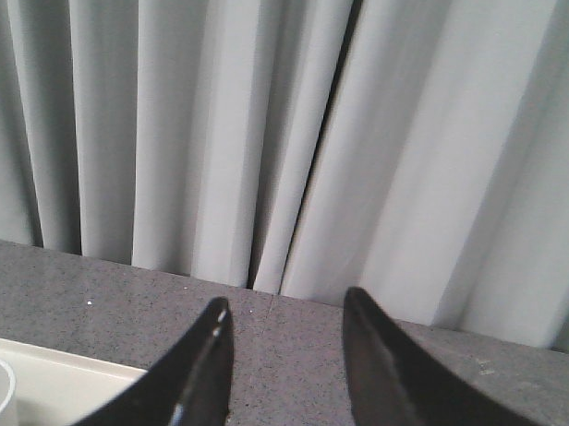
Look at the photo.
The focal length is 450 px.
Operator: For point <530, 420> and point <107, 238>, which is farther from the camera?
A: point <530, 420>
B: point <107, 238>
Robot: B
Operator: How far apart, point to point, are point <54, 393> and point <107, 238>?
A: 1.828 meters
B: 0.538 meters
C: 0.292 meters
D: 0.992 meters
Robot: C
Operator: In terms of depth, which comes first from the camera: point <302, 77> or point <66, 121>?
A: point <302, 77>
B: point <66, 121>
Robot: A
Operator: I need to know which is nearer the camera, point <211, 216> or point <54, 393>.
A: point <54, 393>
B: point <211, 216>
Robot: A
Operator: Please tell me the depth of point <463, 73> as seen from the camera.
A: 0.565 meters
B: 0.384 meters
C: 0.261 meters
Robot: A
